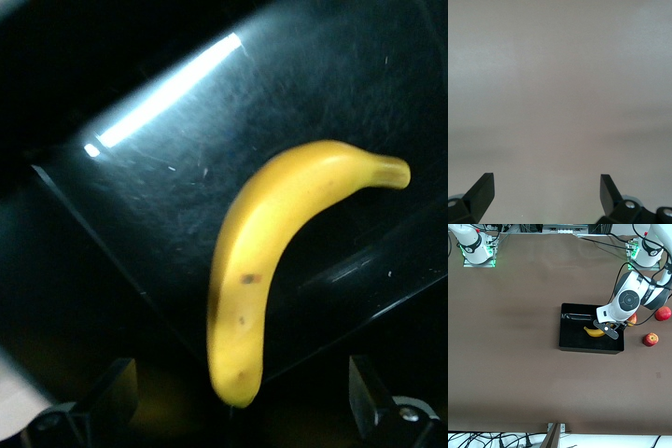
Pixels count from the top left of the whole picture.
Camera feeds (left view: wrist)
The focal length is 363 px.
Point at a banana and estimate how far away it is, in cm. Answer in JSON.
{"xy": [265, 252], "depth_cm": 19.3}
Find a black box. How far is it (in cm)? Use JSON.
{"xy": [153, 187], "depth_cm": 21.9}
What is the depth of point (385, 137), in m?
0.22
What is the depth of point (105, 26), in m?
0.14
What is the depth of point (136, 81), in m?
0.20
